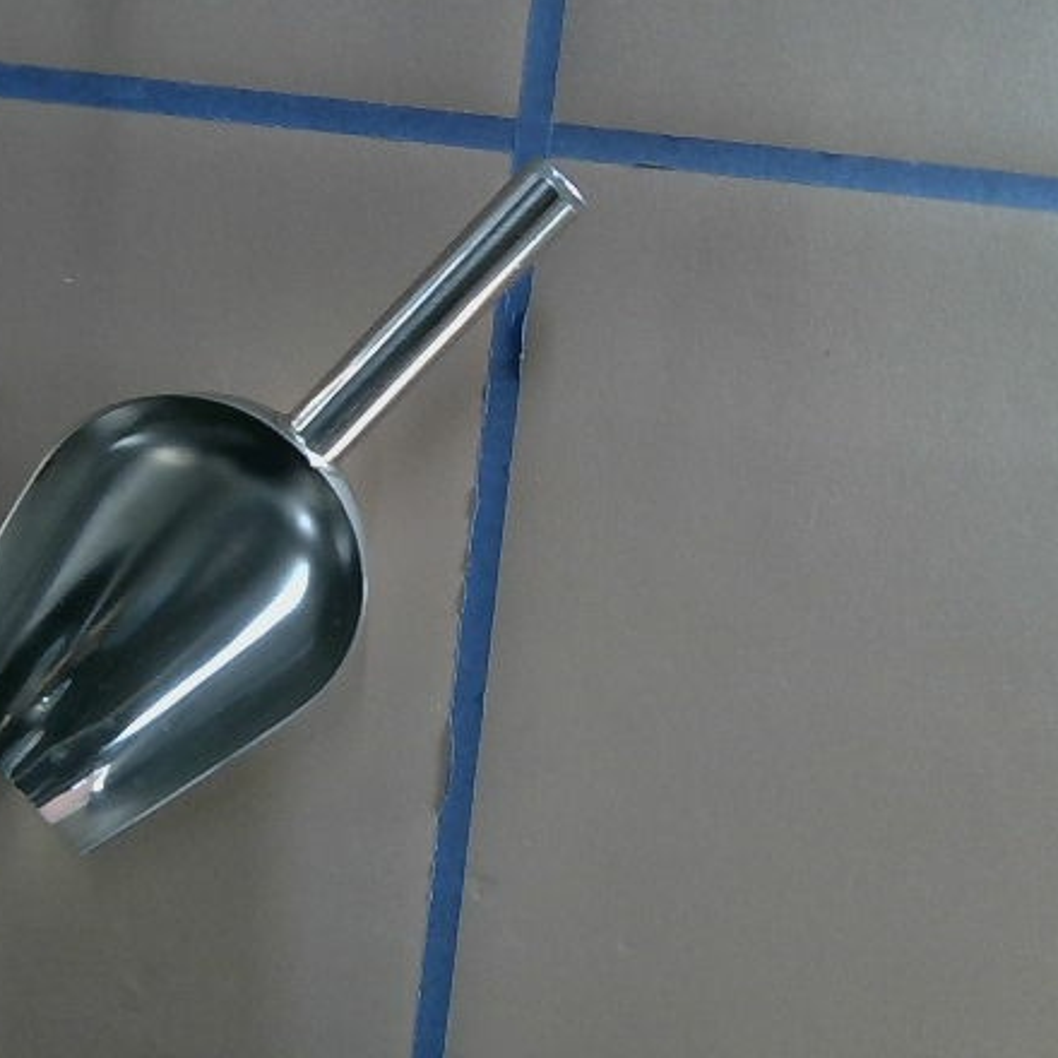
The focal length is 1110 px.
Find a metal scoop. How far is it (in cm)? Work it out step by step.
Location: (167, 595)
Edge pixels: (2, 773), (551, 167)
Apparent size = √((551 - 2)² + (773 - 167)²) = 818 px
Physical size ≈ 23.4 cm
Distance = focal length × physical size / apparent size = 1110 × 23.4 / 818 = 31.8 cm
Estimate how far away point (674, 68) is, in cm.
33.0
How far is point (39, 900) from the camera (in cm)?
34.8
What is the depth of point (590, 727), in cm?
34.5
